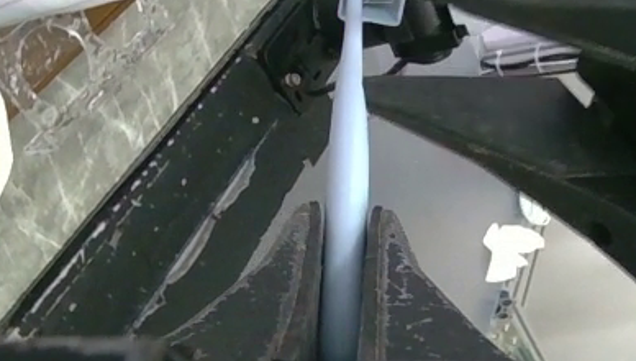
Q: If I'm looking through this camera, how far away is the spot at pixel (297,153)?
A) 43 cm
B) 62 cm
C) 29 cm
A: B
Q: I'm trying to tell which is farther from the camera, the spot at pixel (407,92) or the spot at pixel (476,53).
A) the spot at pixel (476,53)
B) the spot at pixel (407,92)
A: A
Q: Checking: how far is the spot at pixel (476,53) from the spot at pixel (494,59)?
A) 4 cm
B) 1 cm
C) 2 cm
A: A
